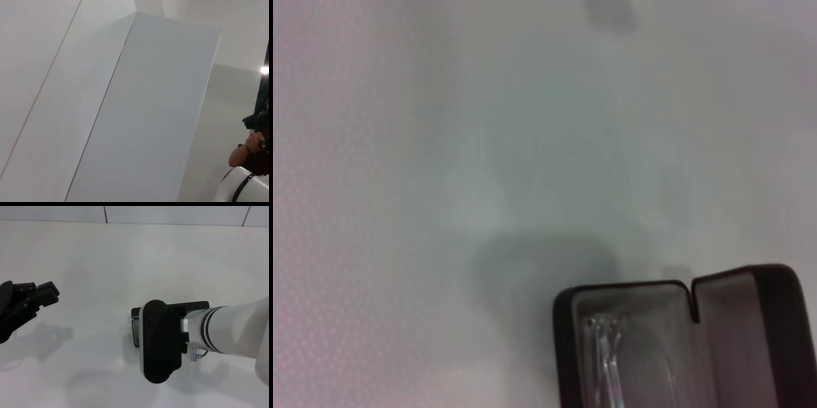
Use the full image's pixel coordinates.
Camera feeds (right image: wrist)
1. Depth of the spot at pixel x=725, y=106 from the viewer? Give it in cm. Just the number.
27.3
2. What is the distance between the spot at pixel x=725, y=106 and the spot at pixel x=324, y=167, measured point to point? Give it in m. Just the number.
0.198
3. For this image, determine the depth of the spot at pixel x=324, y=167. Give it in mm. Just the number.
186
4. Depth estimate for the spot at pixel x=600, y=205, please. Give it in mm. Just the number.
230
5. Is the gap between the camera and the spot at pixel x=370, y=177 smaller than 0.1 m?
no
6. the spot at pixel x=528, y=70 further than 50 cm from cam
no
